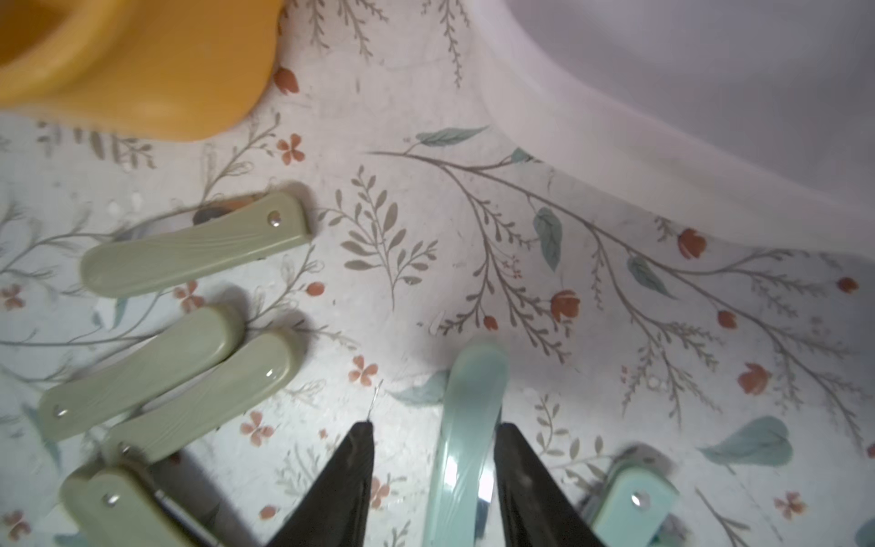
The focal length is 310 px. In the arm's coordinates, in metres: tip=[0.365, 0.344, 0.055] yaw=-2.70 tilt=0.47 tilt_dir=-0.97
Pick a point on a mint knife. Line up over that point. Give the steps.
Mint knife: at (469, 416)
Spot straight below the gripper: (441, 398)
Gap right in the image ≈ 0.012 m
Gap up in the image ≈ -0.006 m
Image right, in the arm's axes = (cos(yaw), sin(yaw)) = (cos(-2.70), sin(-2.70)) = (-0.904, -0.427)
Image up, in the arm's axes = (-sin(yaw), cos(yaw)) = (0.427, -0.904)
Move = gap right · image right + gap up · image up = 0.012 · (-0.904, -0.427) + (-0.006) · (0.427, -0.904) = (-0.013, 0.000) m
Goal = tip + move = (0.365, 0.344) + (-0.013, 0.000) = (0.352, 0.344) m
Distance to move = √((-0.013)² + 0.000²) = 0.013 m
Lined up before moving (within 0.02 m)? 0.013 < 0.02, so yes
